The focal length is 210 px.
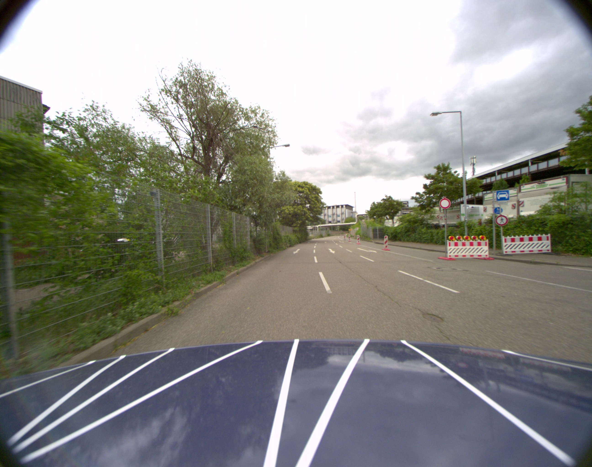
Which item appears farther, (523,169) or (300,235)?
(523,169)

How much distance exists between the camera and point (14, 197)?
2401 millimetres

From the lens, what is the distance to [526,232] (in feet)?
40.7

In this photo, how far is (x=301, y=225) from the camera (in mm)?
37360

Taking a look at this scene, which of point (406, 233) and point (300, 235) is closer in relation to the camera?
point (406, 233)

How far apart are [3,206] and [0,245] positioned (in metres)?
0.45

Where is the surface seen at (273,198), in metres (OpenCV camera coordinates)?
(-1.47, -2.38, 13.22)

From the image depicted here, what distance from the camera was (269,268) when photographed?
1056cm

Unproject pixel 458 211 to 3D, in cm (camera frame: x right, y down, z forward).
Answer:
(1745, -260, 2256)

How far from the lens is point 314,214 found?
45.1 metres

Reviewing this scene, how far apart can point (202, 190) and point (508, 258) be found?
14.9 m

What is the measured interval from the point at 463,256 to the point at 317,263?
7939 millimetres

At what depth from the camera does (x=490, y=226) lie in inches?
583

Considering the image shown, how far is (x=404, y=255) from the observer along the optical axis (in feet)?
45.0

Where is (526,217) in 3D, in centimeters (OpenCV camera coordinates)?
(1387, -111, 1257)

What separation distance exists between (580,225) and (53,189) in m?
18.8

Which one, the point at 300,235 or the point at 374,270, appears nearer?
the point at 374,270

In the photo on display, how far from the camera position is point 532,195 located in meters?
14.0

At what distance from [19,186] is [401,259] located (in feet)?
43.4

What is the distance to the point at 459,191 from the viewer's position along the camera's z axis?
755 inches

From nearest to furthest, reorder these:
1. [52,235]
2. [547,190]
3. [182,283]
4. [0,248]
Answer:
1. [0,248]
2. [52,235]
3. [182,283]
4. [547,190]

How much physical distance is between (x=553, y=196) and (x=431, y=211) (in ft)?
47.3

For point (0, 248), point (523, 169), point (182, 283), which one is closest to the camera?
point (0, 248)
